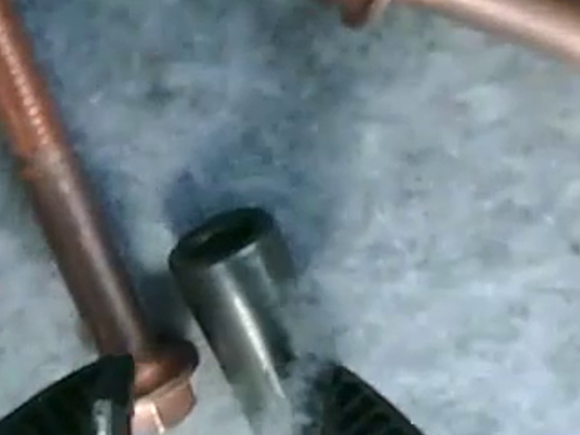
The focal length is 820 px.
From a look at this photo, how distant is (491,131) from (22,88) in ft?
0.235

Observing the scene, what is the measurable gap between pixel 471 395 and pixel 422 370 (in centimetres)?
1.0

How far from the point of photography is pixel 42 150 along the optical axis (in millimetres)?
116

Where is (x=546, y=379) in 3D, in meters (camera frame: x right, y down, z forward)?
(0.044, 0.028, 0.149)

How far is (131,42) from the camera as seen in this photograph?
121 mm

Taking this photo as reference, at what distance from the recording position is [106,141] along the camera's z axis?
12.5cm

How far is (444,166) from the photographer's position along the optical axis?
0.133 metres

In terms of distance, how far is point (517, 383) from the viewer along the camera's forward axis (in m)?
0.149

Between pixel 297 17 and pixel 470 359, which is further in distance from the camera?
pixel 470 359

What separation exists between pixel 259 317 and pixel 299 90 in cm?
3.5

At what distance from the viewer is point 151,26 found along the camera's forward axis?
0.120 meters

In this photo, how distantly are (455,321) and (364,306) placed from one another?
16mm

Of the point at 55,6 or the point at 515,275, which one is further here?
the point at 515,275

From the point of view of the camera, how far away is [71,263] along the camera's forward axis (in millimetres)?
121

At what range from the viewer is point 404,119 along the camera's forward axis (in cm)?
13.0

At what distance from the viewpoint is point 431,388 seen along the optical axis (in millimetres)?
147

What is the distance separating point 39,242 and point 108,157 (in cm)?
1.9

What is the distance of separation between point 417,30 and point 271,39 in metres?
0.022

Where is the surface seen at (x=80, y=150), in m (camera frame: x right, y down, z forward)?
(-0.032, -0.011, 0.125)

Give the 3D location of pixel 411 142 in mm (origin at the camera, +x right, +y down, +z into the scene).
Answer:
(19, -12, 131)

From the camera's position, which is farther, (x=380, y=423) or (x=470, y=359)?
(x=470, y=359)
